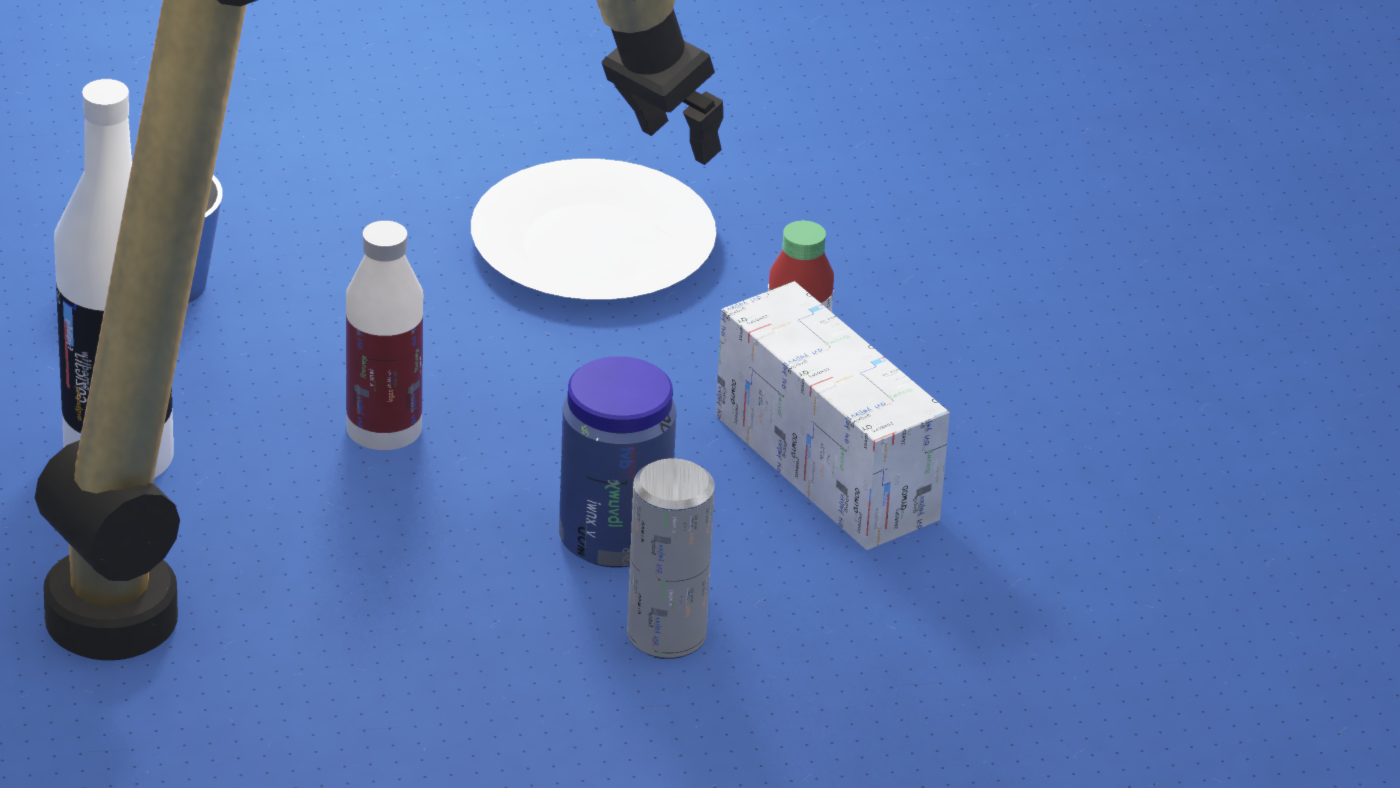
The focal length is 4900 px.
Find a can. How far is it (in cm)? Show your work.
Pixel: (670, 558)
Opposite edges: (630, 557), (710, 560)
Size in pixels = √((710 − 630)² + (560 − 557)²) = 80 px
True size ≈ 5.3 cm
Depth = focal length × true size ÷ size in pixels = 4900 × 5.3 ÷ 80 = 324.6 cm
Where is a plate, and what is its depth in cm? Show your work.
Pixel: (593, 229)
Opposite edges: (471, 229), (714, 229)
Size in pixels = 714 − 471 = 243 px
True size ≈ 18.0 cm
Depth = focal length × true size ÷ size in pixels = 4900 × 18.0 ÷ 243 = 363.0 cm
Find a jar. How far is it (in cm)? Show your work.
Pixel: (610, 452)
Opposite edges: (614, 566), (621, 356)
Size in pixels = √((621 − 614)² + (566 − 356)²) = 210 px
True size ≈ 14.4 cm
Depth = focal length × true size ÷ size in pixels = 4900 × 14.4 ÷ 210 = 336.0 cm
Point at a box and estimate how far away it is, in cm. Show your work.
Pixel: (831, 415)
Opposite edges: (721, 315), (940, 510)
Size in pixels = √((940 − 721)² + (510 − 315)²) = 293 px
True size ≈ 20.6 cm
Depth = focal length × true size ÷ size in pixels = 4900 × 20.6 ÷ 293 = 344.5 cm
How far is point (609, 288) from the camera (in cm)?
357.6
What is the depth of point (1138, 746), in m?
3.207
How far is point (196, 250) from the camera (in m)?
3.108
